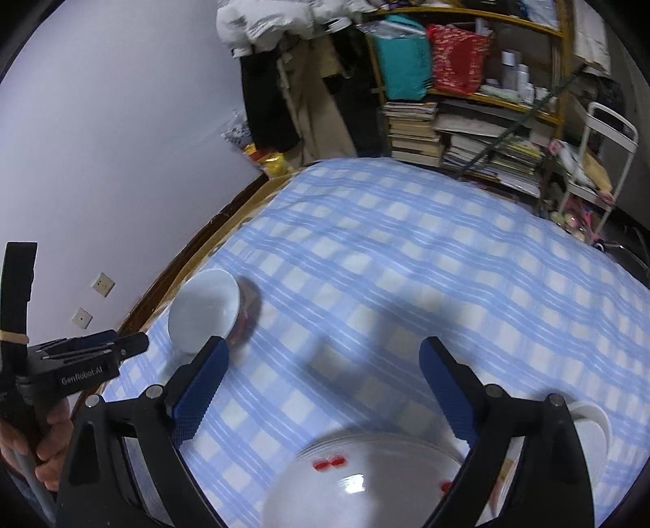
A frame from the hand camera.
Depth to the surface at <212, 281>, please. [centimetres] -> Approximately 29.8cm
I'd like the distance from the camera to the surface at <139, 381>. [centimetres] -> Approximately 28.6cm
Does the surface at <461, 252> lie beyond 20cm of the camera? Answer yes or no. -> Yes
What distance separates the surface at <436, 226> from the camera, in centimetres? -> Approximately 31.0cm
